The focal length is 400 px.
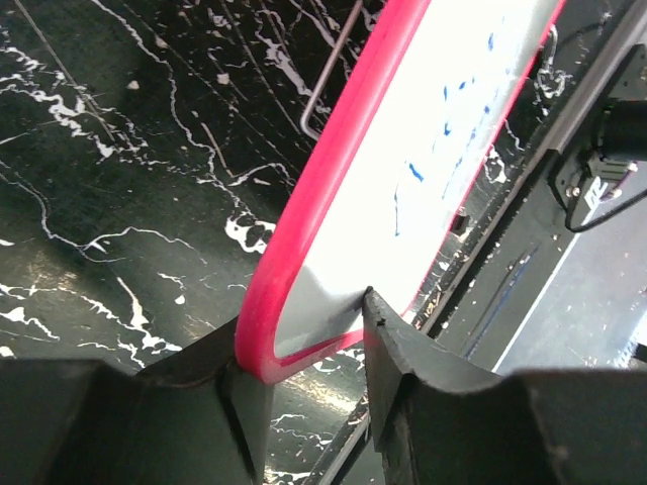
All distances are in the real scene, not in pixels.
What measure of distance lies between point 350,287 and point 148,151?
155 millimetres

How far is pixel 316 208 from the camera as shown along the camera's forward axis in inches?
3.32

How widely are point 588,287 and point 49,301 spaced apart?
60.8 cm

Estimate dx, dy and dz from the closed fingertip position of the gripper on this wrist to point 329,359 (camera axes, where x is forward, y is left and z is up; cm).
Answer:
(17.6, -0.5, -7.4)

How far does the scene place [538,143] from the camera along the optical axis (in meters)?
0.41

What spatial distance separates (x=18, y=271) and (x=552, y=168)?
0.47m

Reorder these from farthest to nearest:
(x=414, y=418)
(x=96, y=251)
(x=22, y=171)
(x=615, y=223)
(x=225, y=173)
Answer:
(x=615, y=223), (x=225, y=173), (x=96, y=251), (x=22, y=171), (x=414, y=418)

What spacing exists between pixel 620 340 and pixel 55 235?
787mm

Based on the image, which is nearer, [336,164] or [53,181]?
[336,164]

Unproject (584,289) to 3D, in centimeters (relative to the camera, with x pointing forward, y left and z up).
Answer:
(53.1, -35.4, -5.9)

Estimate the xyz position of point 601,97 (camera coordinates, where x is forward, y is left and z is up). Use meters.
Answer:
(0.427, -0.302, 0.163)

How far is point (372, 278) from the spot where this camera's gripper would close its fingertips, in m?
0.02

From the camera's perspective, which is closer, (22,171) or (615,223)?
(22,171)

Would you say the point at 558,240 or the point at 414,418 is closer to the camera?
the point at 414,418

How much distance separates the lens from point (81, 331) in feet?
0.73

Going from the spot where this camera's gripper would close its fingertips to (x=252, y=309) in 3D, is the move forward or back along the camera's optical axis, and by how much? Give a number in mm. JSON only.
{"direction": "back", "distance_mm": 66}

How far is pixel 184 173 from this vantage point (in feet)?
0.75

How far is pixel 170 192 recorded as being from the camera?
227 mm

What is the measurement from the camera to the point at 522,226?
0.42 metres

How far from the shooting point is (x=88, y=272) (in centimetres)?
21.6

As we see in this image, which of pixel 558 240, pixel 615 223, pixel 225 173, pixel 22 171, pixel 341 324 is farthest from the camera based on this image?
pixel 615 223

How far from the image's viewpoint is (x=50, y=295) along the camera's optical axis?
20.9 cm

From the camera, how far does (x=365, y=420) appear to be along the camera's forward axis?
376 millimetres

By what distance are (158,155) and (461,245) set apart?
0.928ft

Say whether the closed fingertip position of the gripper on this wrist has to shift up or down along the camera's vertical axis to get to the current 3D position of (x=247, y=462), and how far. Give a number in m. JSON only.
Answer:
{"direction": "down", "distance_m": 0.029}

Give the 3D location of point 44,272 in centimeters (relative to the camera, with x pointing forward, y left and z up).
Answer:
(20.5, 14.7, -1.4)

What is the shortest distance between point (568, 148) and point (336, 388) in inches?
13.77
